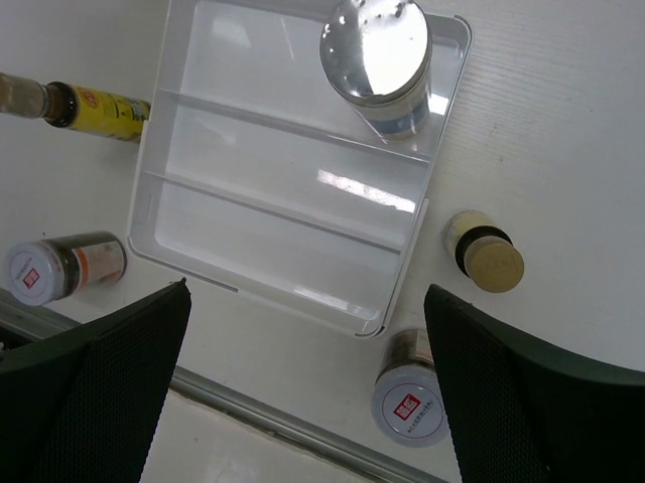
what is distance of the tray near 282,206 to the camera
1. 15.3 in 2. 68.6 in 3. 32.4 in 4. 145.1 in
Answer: 1. 15.3 in
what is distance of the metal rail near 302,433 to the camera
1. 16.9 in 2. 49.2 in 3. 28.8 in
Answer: 1. 16.9 in
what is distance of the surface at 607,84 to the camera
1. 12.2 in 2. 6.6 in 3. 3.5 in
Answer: 1. 12.2 in
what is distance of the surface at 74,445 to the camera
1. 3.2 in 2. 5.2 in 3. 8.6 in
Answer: 1. 3.2 in
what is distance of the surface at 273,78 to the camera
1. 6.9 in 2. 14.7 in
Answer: 2. 14.7 in
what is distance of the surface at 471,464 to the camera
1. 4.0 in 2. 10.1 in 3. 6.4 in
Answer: 1. 4.0 in
